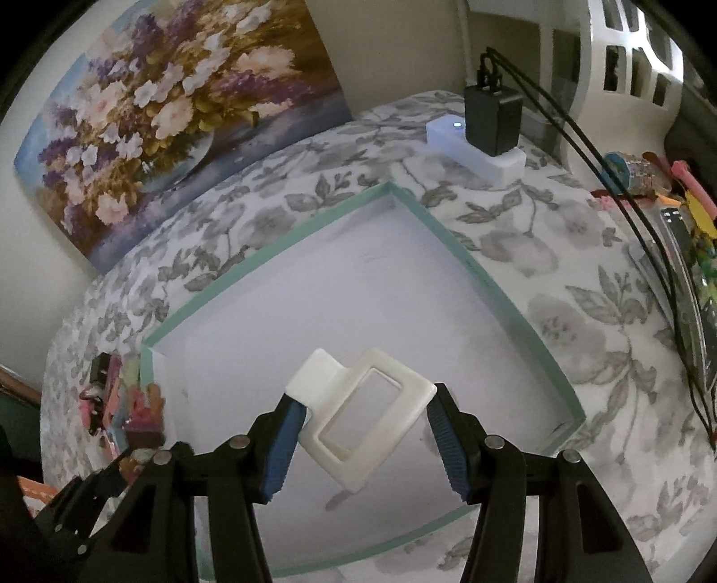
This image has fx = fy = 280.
which is deeper the spot at (400, 378) or the spot at (488, 245)
Tell me briefly. The spot at (488, 245) sits farther back.
Depth reading at the spot at (169, 413)? Report lengths in cm. Tell me briefly. About 20.4 cm.
Could you estimate how far the spot at (468, 267) is from the camera? Report lengths in cm. Tell me briefly. The spot at (468, 267) sits about 17.8 cm away.
which one is more distant the spot at (474, 362) or the spot at (533, 165)
Tell me briefly. The spot at (533, 165) is the more distant one.
So how far is the spot at (468, 267) from the spot at (169, 413)? Report lengths in cm. Tell me briefly. It's about 28.7 cm.
